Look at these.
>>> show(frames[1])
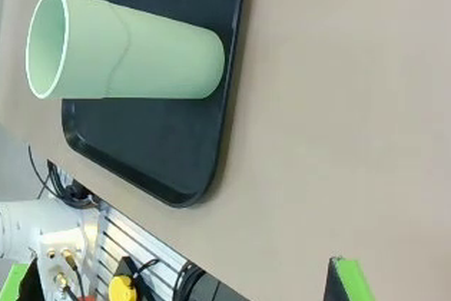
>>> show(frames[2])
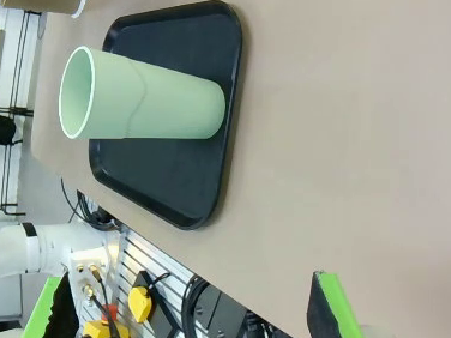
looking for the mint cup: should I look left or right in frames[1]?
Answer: Left.
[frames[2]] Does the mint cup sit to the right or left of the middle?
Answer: Left.
